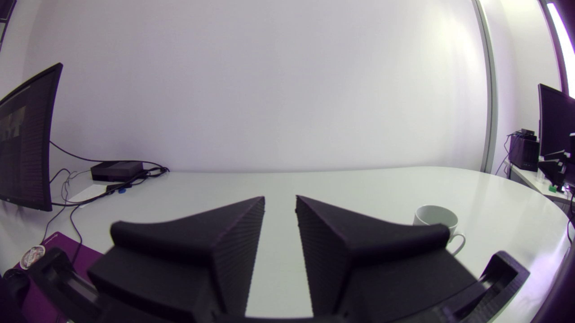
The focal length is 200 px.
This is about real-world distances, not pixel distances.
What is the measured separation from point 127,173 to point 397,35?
1282 mm

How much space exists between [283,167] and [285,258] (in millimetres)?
508

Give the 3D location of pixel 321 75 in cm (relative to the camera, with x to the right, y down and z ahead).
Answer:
(16.8, -27.7, 74.8)

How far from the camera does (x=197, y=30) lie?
0.68m

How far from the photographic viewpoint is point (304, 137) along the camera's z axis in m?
0.79

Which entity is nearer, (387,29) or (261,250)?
(261,250)

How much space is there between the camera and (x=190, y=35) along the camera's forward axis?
2.244 ft

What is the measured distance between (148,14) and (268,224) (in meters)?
0.99

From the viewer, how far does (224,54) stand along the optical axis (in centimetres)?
71.2

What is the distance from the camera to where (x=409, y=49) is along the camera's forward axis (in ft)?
2.40

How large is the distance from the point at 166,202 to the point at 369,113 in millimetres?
811

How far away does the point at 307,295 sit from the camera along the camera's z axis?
0.755ft

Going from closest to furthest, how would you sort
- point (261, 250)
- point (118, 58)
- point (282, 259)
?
point (282, 259), point (261, 250), point (118, 58)

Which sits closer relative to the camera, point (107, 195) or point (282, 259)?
point (282, 259)

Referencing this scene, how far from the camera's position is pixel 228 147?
0.79 metres

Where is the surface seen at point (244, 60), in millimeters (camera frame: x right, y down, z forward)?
(-131, -330, 722)

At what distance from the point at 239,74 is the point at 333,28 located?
1.407ft

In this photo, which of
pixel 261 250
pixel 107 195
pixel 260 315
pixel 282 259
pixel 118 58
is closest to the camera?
pixel 260 315

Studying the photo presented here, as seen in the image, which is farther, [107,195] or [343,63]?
[343,63]

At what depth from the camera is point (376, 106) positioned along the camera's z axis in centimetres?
78.2

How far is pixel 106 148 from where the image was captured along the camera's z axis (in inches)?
29.66

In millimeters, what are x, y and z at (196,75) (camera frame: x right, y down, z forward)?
(-324, -280, 722)

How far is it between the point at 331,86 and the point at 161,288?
808mm
